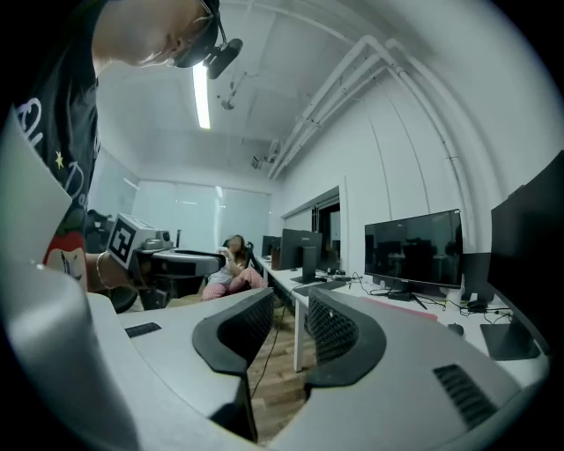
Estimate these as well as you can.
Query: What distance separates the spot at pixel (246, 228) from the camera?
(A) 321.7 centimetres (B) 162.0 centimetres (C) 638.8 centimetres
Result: (A)
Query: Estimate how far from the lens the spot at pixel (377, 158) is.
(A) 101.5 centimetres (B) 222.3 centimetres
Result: (A)
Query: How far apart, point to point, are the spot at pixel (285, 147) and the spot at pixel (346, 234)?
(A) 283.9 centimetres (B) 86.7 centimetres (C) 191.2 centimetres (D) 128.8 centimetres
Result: (C)
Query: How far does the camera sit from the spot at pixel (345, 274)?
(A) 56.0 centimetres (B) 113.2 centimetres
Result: (B)
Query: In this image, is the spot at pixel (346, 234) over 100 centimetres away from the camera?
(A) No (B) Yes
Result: (B)
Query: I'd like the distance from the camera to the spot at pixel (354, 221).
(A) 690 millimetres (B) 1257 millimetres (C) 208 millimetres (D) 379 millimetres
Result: (B)
